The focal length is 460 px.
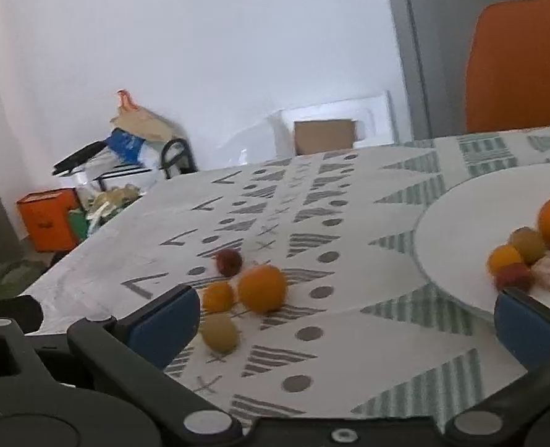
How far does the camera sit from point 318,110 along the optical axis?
1.823 m

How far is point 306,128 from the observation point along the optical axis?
6.062ft

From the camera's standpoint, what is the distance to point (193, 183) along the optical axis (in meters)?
0.674

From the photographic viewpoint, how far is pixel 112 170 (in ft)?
6.919

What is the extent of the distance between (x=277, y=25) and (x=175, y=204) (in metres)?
1.350

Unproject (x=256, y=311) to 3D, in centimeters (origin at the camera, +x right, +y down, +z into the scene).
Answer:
(-1.5, 6.6, 34.4)

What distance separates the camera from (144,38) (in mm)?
1928

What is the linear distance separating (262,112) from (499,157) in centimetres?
154.8

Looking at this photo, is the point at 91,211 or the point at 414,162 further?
the point at 91,211

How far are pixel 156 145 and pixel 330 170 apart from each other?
153.4 cm

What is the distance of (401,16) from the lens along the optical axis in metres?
1.550

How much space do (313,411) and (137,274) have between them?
261mm

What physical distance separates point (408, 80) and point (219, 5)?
0.840m

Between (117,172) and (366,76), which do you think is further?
(117,172)

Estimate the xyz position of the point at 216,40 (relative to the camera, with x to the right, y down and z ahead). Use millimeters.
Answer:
(-263, -760, 1833)

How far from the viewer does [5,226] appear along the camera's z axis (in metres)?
2.575

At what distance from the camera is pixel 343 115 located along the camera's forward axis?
5.867 ft

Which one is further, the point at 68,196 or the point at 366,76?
the point at 68,196

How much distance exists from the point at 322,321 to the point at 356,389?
0.073 metres

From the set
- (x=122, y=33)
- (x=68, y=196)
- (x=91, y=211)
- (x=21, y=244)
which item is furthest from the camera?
(x=21, y=244)

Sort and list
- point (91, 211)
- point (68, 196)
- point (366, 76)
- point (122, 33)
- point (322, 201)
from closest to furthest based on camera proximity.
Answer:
point (322, 201), point (366, 76), point (122, 33), point (91, 211), point (68, 196)

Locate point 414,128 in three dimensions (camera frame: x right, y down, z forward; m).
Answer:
(0.551, -0.375, 1.743)

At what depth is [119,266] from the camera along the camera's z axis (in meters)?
0.475
